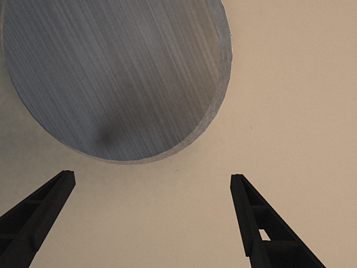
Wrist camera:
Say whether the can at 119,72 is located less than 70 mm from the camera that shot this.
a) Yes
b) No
b
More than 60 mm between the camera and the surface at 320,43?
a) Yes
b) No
a
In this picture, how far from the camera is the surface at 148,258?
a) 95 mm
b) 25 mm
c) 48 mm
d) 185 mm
d
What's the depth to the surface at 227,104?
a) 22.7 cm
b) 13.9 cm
b
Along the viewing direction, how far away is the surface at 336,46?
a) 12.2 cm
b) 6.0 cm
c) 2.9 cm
a
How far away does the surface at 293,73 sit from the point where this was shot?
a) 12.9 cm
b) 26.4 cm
a
